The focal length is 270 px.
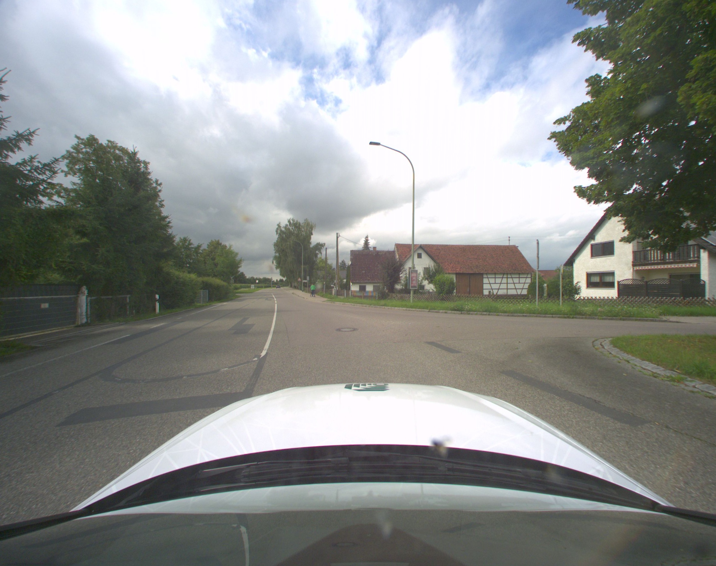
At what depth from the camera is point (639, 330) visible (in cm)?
846

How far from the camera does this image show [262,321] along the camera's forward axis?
37.3 ft

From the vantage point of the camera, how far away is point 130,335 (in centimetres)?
876

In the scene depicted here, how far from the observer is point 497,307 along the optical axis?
43.8 feet

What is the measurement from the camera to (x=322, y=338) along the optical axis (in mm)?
7614

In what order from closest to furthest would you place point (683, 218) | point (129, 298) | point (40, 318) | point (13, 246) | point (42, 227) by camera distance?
point (683, 218) < point (13, 246) < point (42, 227) < point (40, 318) < point (129, 298)

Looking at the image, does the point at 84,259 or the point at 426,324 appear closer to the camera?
the point at 426,324

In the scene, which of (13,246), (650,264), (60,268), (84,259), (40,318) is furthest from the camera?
(650,264)

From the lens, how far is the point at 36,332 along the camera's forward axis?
1007 cm

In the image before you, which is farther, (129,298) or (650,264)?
(650,264)

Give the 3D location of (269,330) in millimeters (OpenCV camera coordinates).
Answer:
(-3149, 1648, 9019)

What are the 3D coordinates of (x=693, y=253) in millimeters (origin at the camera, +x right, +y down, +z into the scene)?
(22482, -1869, 18204)

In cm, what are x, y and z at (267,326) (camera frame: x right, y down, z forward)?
(-361, 167, 1010)

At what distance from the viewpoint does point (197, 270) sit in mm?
39284

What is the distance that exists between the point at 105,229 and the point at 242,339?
35.9ft

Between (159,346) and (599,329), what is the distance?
13025 millimetres

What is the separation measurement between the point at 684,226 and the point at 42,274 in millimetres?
19223

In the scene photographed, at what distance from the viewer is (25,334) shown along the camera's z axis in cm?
947

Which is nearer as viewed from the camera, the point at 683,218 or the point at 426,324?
the point at 683,218

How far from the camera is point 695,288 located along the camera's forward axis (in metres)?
17.5

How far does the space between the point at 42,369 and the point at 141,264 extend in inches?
437

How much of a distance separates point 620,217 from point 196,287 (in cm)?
2519

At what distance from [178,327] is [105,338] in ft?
6.95
